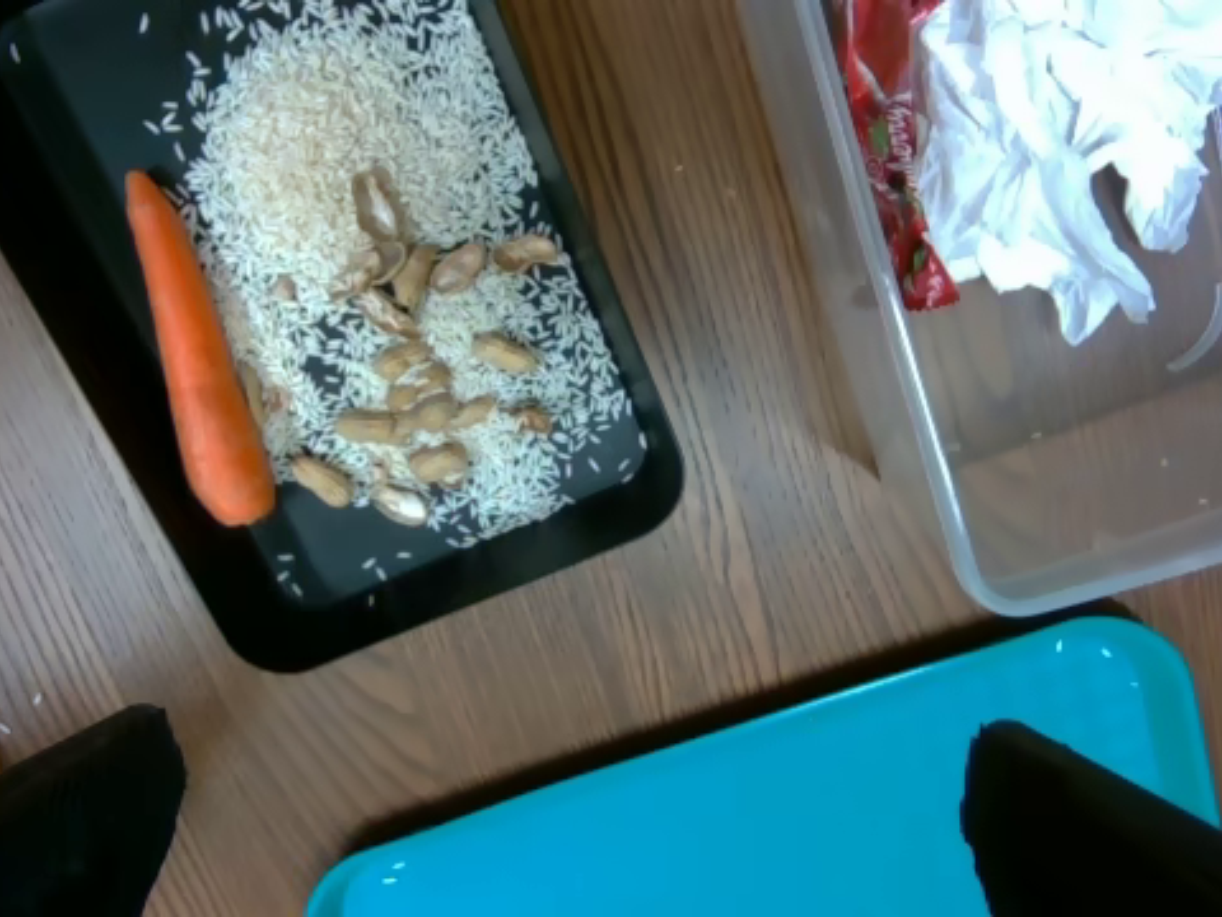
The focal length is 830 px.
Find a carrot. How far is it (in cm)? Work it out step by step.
Position in the image: (220, 436)
Edges: (129, 173), (246, 523)
Size in pixels = √((246 − 129)² + (523 − 173)²) = 369 px
Actual size ≈ 13.5 cm
Distance = focal length × actual size / size in pixels = 830 × 13.5 / 369 = 30.4 cm
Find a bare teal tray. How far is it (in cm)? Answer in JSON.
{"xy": [785, 816], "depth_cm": 38.4}
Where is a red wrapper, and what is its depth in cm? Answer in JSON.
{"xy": [892, 87], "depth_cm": 26.8}
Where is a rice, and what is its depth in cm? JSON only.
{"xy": [360, 87], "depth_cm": 29.7}
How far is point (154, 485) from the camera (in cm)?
31.4
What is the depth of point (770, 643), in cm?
36.5
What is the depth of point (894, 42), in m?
0.27
